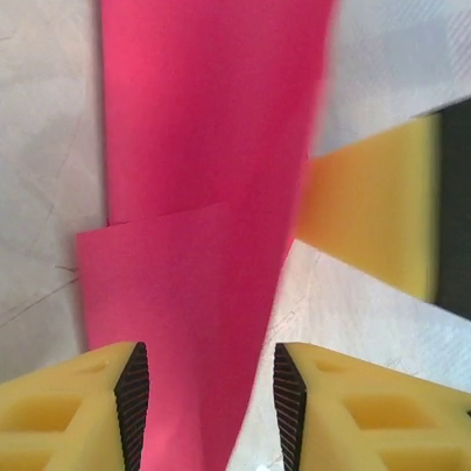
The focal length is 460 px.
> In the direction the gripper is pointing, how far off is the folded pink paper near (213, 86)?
About 6.7 cm along the axis.
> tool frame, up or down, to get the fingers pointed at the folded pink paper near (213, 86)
Go up.
